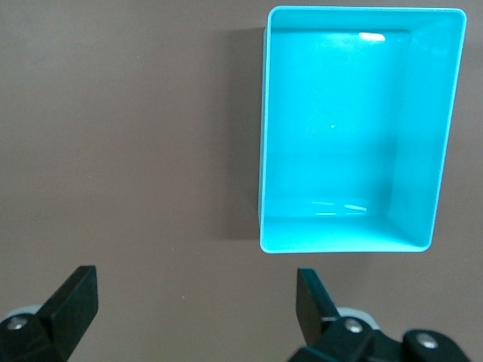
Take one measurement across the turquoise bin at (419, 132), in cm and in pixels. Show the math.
Physical span ~ 31.7 cm
Edges: (359, 251), (364, 7)
Span in pixels = sqrt((364 - 359)**2 + (251 - 7)**2) = 244 px
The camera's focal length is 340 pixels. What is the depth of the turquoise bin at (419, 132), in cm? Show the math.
Distance from the camera = focal length * physical span / span in pixels = 340 * 31.7 / 244 = 44.2 cm
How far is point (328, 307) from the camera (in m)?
0.115
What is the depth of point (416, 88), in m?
0.495
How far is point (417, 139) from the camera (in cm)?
49.4
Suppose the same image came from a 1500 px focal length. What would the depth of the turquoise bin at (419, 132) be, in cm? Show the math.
Distance from the camera = focal length * physical span / span in pixels = 1500 * 31.7 / 244 = 194.9 cm
